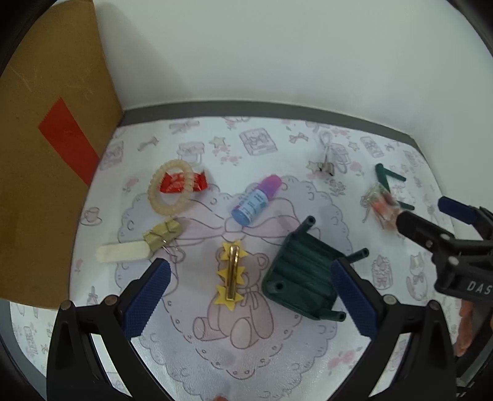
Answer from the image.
The span of the small bottle at column 257, row 199 from edge to edge is 1.8 cm.
In this image, the depth of the small bottle at column 257, row 199 is roughly 16.3 cm.
